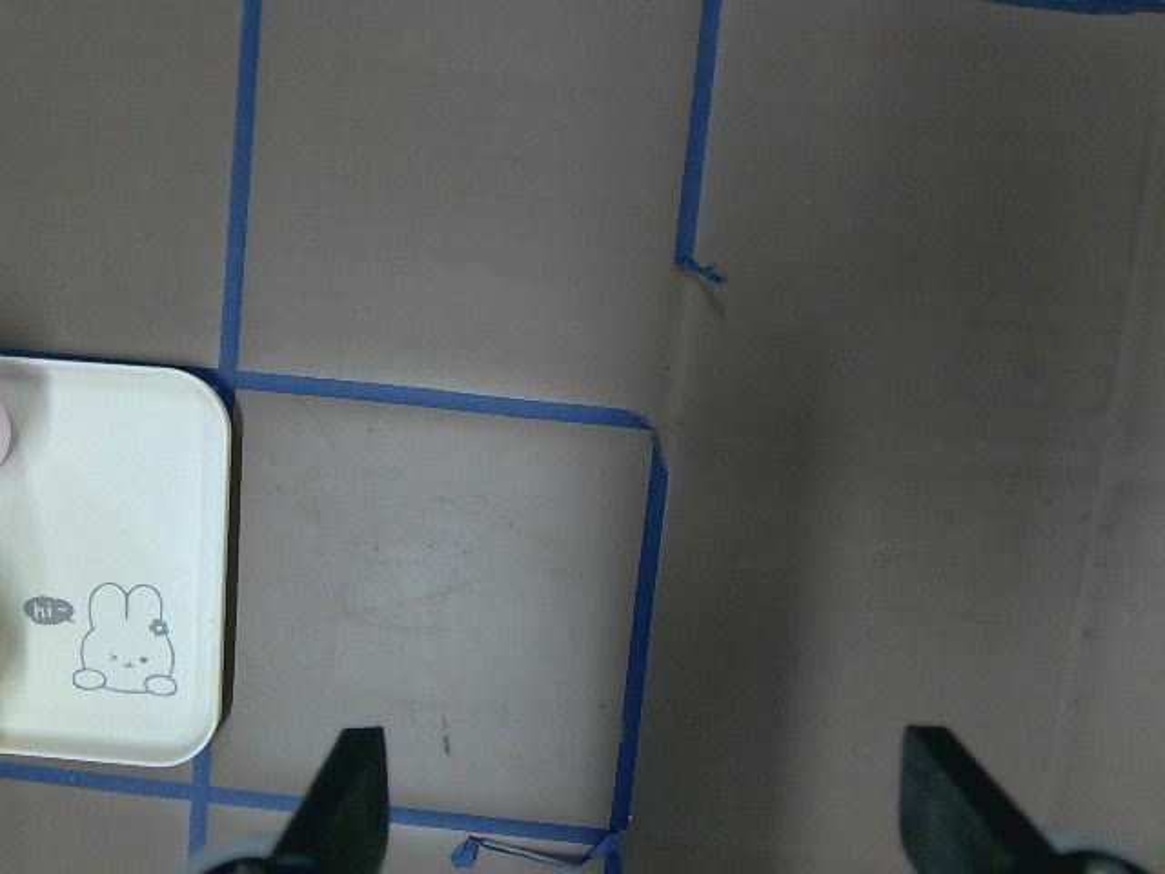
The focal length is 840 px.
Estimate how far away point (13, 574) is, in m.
0.472
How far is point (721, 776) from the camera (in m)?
0.478
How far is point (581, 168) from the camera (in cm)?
44.7
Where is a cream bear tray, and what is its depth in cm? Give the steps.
Location: (115, 474)
Edge pixels: (114, 366), (114, 762)
Size in pixels = 762 - 366 = 396 px
Physical size ~ 22.7 cm
Depth = focal length * physical size / size in pixels = 840 * 22.7 / 396 = 48.2 cm
